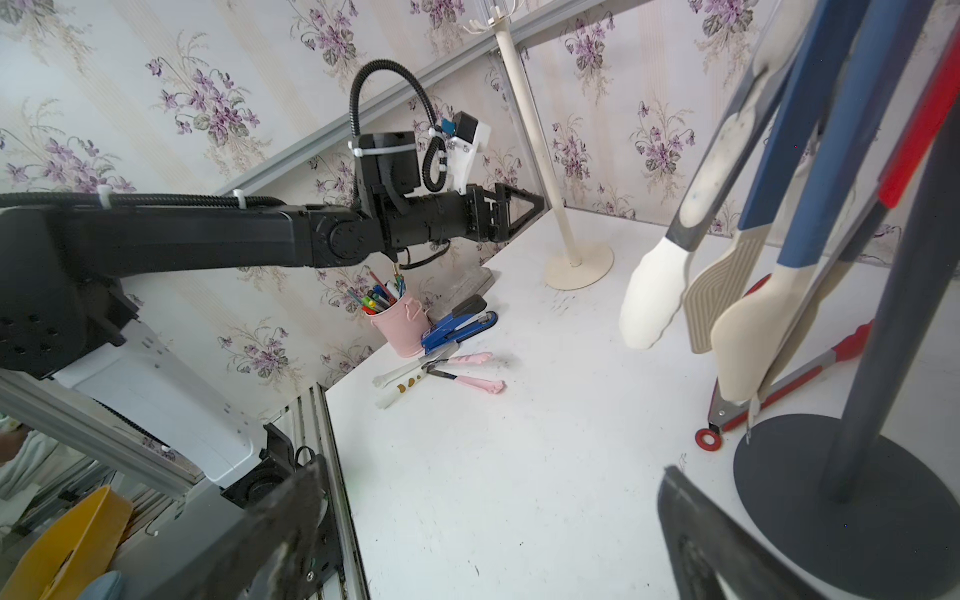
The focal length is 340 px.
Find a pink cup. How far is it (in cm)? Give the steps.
Position in the image: (401, 321)
Edge pixels: (392, 306), (418, 352)
Apparent size = sqrt((418 - 392)^2 + (352 - 306)^2) = 53 px
Real size ≈ 10.8 cm
Distance from the camera = focal length * real size / apparent size = 340 * 10.8 / 53 = 69.3 cm
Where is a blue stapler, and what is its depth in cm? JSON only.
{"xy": [468, 319], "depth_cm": 67.4}
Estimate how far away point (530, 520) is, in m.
0.38
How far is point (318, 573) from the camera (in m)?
0.42
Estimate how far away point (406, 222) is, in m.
0.40
